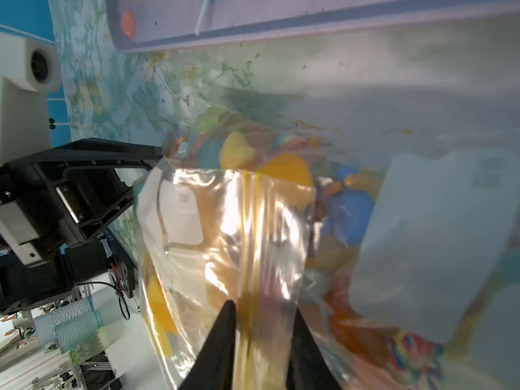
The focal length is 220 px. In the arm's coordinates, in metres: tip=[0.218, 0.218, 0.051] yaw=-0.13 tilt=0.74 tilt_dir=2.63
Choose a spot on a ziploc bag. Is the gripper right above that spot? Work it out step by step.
Ziploc bag: at (223, 223)
Where the gripper would land: (253, 312)
Error right in the picture ≈ -0.013 m
Error up in the picture ≈ 0.035 m
Picture right, in the arm's axes = (cos(yaw), sin(yaw)) = (cos(-0.13), sin(-0.13)) = (0.992, -0.130)
Picture up, in the arm's axes = (-sin(yaw), cos(yaw)) = (0.130, 0.992)
Move = error right · picture right + error up · picture up = -0.013 · (0.992, -0.130) + 0.035 · (0.130, 0.992) = (-0.008, 0.036) m
Target = tip + move = (0.218, 0.218) + (-0.008, 0.036) = (0.210, 0.254) m
Distance to move = √((-0.008)² + 0.036²) = 0.037 m
Lined up (within 0.02 m)? 0.037 ≥ 0.02, so no
